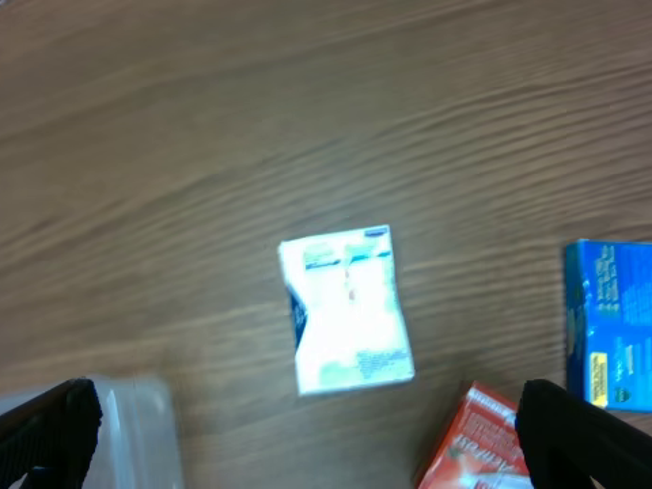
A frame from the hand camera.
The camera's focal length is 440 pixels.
Question: left or right for the blue box @ x=641, y=359
Answer: right

Question: From the fingertips, how far forward (along the gripper axis) is the blue box @ x=641, y=359?
Answer: about 16.1 cm

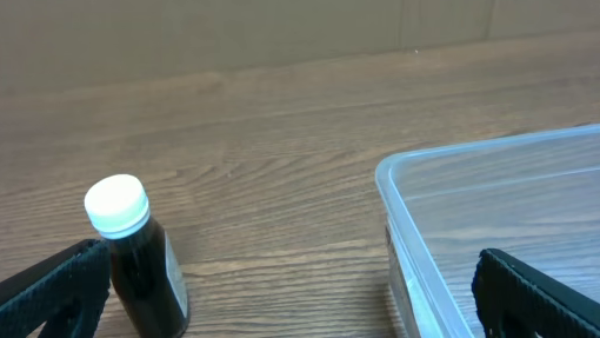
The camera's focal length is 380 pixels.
Question: left or right for the bottle @ x=146, y=274
Answer: left

Question: From the fingertips, how far forward (along the gripper axis) is the container @ x=550, y=196?
Answer: about 14.7 cm

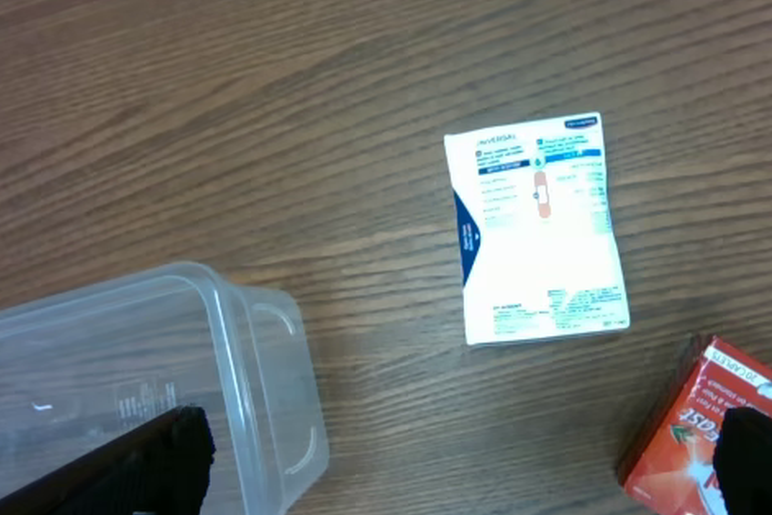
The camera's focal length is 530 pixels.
Question: left or right for the container @ x=64, y=368
Answer: left

Question: From the fingertips, how far forward (along the gripper axis) is the container @ x=64, y=368?
Answer: about 20.1 cm

